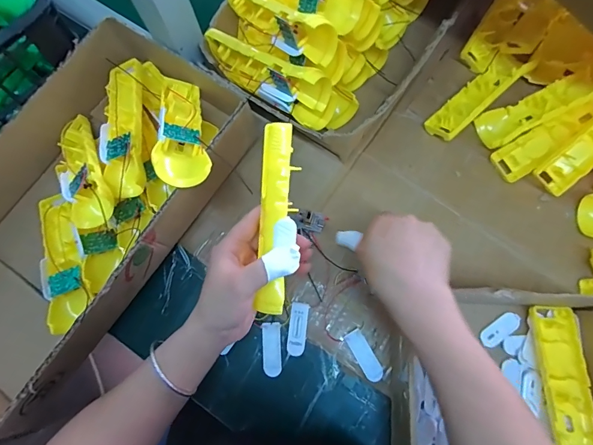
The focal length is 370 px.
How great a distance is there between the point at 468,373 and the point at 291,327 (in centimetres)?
19.6

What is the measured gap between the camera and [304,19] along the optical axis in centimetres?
35.0

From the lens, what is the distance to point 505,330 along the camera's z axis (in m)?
0.404

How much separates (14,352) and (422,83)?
69.1 centimetres

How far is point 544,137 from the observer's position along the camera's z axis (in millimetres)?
433

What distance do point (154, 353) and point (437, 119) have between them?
0.416 m

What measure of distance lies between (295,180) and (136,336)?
0.845ft

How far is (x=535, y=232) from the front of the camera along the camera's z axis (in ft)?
1.410

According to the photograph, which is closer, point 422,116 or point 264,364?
point 264,364

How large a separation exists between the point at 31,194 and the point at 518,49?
0.638 m

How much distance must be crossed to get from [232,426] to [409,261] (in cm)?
26.7

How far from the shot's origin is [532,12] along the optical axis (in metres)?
0.455

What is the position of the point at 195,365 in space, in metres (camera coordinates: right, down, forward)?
(-0.088, 0.125, 0.322)

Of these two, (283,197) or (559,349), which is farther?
(559,349)

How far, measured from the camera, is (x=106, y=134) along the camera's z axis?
412 millimetres

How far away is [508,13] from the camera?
470mm

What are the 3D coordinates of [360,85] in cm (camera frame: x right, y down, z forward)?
(8.2, -17.6, 47.1)

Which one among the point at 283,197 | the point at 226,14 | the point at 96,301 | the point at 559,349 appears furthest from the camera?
the point at 226,14

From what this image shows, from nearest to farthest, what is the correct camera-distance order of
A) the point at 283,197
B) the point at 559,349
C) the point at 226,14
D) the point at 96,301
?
the point at 283,197, the point at 96,301, the point at 559,349, the point at 226,14

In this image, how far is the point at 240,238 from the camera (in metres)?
0.334

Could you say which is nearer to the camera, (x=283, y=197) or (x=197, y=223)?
(x=283, y=197)

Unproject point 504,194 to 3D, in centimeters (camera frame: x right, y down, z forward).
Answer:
(25.2, -3.5, 44.2)

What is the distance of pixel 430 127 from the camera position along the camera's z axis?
0.465 metres
